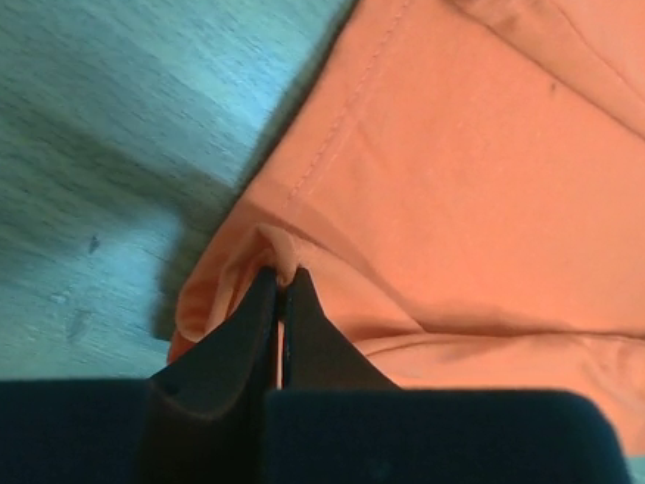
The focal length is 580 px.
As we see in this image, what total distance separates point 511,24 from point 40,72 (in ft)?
0.43

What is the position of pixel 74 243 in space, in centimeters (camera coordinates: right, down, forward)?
(-6.4, 0.0, 14.6)

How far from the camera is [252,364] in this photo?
0.09 metres

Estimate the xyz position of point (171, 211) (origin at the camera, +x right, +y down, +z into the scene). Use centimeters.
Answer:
(-4.1, -0.9, 15.6)

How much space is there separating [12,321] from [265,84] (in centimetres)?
9.1

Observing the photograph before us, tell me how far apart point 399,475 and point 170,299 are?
14.5cm

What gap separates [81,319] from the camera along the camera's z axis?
15.7 cm

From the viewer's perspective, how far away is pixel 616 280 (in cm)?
28.5

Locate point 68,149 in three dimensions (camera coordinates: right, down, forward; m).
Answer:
(-0.061, -0.022, 0.135)

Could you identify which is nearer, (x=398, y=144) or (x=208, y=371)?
(x=208, y=371)

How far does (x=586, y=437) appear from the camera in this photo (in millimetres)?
33

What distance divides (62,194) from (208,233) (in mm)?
41

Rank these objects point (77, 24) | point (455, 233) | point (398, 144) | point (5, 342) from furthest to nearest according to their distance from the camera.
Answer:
point (455, 233), point (398, 144), point (5, 342), point (77, 24)

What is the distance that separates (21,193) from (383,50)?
4.05 inches

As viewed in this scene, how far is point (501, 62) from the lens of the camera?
187 mm

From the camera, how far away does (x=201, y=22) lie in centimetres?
13.7

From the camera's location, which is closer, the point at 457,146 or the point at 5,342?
the point at 5,342

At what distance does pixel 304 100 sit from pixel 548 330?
0.589ft

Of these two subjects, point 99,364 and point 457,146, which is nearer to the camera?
point 99,364

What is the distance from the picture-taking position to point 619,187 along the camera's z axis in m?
0.25

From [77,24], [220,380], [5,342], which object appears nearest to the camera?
[220,380]

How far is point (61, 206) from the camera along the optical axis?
0.14 metres

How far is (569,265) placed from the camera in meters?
0.26
